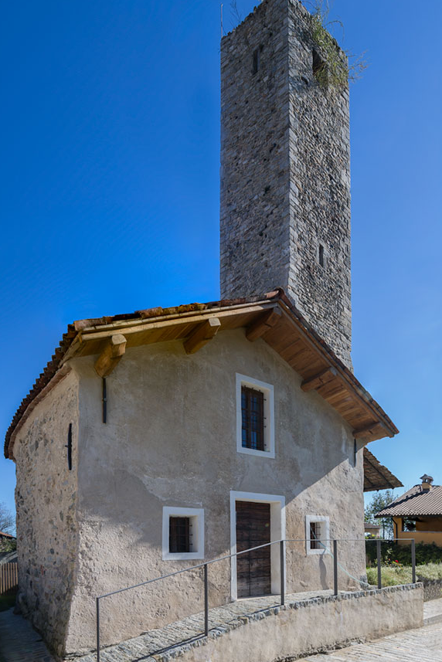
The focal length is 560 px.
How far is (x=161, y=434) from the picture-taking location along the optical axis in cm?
874

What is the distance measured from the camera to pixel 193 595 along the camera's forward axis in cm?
860

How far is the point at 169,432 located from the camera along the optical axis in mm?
8861

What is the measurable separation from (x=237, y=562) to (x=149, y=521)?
95.5 inches

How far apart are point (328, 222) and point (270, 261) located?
2865 millimetres

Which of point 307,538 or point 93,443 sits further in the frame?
point 307,538

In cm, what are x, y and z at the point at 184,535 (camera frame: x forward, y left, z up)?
(900, 58, -325)

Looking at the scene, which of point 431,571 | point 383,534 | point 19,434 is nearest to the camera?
point 19,434

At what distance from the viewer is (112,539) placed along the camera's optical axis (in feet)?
25.5

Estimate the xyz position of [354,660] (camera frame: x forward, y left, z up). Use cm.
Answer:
(880, -206, -511)

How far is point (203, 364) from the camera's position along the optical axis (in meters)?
9.70

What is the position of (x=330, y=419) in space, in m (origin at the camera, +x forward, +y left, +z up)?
(12.32, -2.38, -1.93)

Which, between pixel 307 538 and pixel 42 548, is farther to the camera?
pixel 307 538

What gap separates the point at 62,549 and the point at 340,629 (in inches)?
194

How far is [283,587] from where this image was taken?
8462 mm

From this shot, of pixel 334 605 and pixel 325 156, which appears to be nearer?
pixel 334 605

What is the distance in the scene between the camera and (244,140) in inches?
743

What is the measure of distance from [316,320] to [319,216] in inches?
137

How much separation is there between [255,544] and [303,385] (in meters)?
3.30

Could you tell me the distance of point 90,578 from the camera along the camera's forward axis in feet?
24.4

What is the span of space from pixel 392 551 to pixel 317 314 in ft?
37.4

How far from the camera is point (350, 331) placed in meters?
18.5

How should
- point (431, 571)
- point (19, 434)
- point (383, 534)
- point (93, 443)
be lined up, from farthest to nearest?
point (383, 534), point (431, 571), point (19, 434), point (93, 443)
